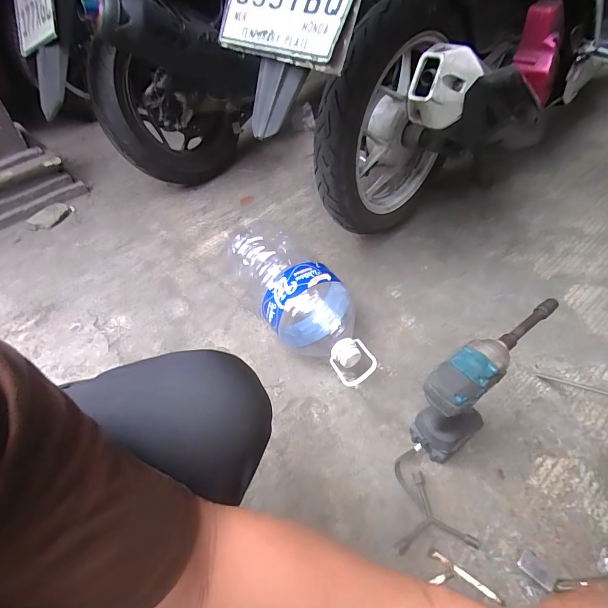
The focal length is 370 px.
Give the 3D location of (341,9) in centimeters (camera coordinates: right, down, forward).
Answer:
(4.7, -37.5, 46.8)

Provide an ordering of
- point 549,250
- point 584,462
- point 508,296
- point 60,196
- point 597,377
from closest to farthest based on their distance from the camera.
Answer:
point 584,462 → point 597,377 → point 508,296 → point 549,250 → point 60,196

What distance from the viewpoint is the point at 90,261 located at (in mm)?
1114

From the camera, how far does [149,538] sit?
220mm

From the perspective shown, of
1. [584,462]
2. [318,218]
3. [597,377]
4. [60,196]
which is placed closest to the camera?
[584,462]

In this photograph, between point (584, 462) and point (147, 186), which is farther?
point (147, 186)

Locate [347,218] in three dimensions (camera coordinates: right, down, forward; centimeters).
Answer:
(10.1, -19.8, 85.2)

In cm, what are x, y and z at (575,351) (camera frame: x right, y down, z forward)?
(55.4, 9.8, 75.0)

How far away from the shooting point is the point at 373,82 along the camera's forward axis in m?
0.700

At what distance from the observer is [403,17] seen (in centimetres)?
66.4

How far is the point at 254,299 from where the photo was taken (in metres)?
0.908

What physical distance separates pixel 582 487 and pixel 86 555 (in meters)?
0.698

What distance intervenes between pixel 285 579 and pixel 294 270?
1.751 feet

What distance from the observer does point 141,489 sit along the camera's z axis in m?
0.234

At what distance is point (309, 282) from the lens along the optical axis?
2.306ft

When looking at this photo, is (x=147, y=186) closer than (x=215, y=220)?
No

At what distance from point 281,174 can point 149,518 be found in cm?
128.1

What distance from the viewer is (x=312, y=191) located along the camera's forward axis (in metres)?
1.243

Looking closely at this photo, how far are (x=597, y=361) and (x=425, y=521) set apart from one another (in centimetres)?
47.7

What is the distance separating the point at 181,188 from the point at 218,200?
0.175 meters

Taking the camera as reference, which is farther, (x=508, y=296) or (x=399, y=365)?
(x=508, y=296)

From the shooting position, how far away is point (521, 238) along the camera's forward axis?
3.237 ft

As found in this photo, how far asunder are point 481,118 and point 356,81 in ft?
0.777
